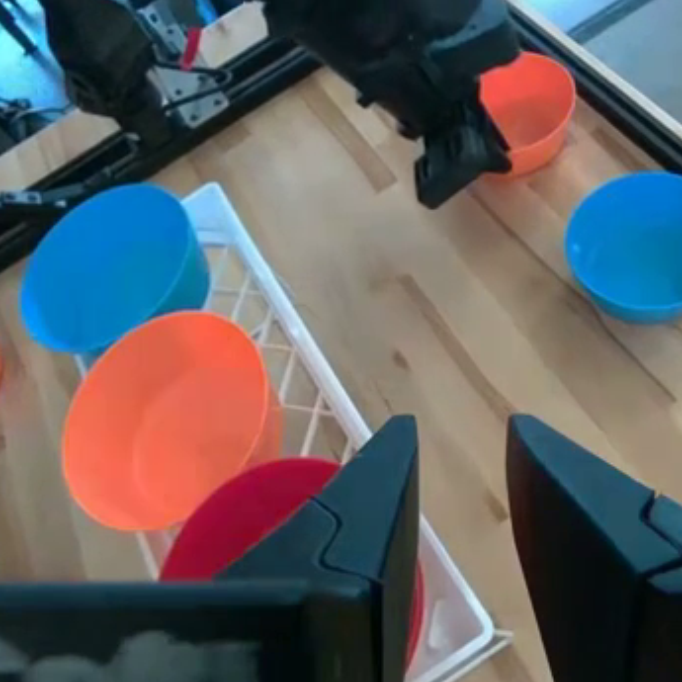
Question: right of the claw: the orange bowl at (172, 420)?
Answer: No.

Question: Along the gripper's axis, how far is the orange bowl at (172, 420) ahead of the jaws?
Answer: 9.2 in.

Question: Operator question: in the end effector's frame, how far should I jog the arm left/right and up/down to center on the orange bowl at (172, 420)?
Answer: Left by 5.9 in / down by 4.6 in.

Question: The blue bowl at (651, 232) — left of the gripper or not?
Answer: No.

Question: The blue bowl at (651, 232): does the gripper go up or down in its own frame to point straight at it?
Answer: Down.

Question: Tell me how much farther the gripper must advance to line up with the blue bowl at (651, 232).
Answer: 16.1 in.

